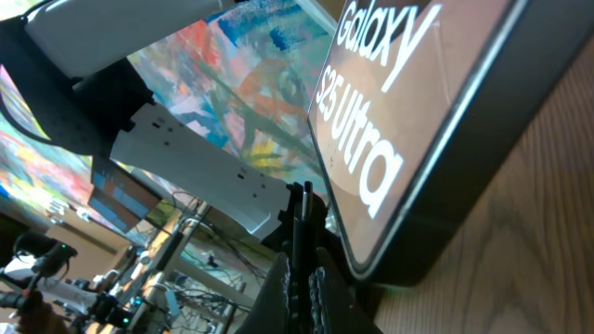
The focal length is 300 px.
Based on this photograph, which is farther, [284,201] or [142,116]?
[284,201]

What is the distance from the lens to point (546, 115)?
36.1 centimetres

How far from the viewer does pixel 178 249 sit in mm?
1465

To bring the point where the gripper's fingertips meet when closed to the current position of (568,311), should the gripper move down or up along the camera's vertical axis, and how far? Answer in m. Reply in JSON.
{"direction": "down", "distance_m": 0.082}

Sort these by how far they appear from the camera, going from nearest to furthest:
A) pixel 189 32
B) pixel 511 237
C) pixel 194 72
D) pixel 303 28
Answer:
pixel 511 237 → pixel 303 28 → pixel 189 32 → pixel 194 72

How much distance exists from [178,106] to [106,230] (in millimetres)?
3143

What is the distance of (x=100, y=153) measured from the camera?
295 mm

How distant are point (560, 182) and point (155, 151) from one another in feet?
1.362

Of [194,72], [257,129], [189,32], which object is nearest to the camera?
[189,32]

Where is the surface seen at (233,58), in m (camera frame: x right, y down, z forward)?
(-0.195, -0.343, 0.967)

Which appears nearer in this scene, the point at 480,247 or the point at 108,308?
the point at 480,247

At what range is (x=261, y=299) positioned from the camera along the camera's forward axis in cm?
6.8

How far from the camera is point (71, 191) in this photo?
113.60 inches

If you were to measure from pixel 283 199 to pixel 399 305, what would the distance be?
19.0 cm

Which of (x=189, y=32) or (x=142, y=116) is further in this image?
(x=189, y=32)

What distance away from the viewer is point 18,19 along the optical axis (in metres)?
0.224

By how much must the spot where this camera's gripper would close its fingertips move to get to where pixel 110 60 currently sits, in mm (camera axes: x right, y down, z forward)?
(-153, -122, 154)

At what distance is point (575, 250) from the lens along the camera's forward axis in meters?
0.260

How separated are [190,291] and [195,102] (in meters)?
1.792

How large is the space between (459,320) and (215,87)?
1013mm

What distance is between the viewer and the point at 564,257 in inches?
10.37

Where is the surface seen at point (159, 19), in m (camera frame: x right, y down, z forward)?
(-0.098, -0.107, 0.218)

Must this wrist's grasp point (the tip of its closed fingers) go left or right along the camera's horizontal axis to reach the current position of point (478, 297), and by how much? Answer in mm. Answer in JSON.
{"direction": "right", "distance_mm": 184}

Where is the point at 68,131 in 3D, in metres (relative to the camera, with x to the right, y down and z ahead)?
(-0.207, -0.031, 0.273)

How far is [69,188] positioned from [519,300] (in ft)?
11.396

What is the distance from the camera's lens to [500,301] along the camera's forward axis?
28.1 cm

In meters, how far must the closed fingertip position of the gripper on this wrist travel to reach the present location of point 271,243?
0.264
